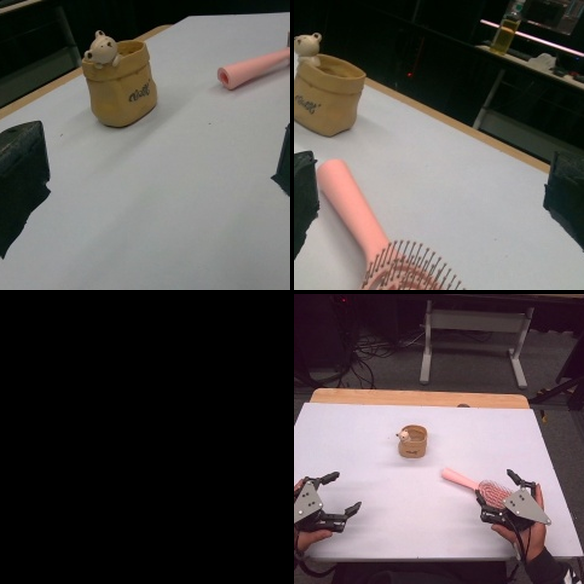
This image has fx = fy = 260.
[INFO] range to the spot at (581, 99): 1.07m
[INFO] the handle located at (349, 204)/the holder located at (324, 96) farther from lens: The holder
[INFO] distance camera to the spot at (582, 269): 0.27m
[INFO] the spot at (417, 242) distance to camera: 0.22m
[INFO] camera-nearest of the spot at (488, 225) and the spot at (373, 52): The spot at (488, 225)
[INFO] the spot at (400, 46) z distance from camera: 1.74m
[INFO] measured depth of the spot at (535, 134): 1.73m
